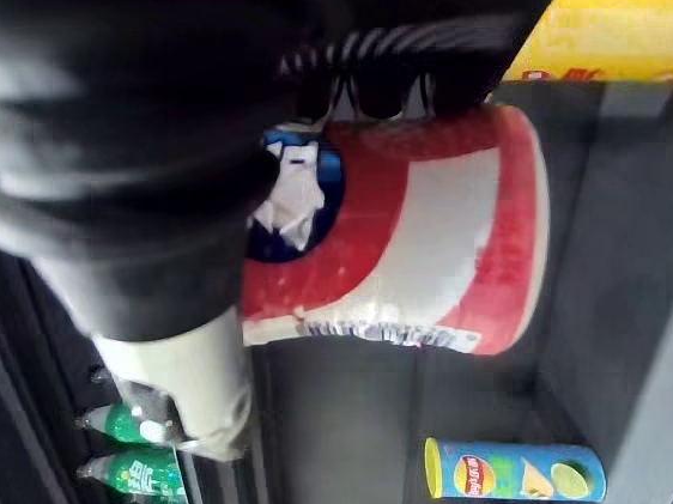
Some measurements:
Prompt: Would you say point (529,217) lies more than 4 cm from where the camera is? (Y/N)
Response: Y

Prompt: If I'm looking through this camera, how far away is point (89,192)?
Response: 4.6 cm

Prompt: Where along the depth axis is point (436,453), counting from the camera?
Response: 39.9 cm

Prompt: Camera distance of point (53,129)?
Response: 4.1 cm

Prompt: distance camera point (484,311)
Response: 8.7 cm

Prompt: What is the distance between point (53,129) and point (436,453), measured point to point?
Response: 44.8 cm

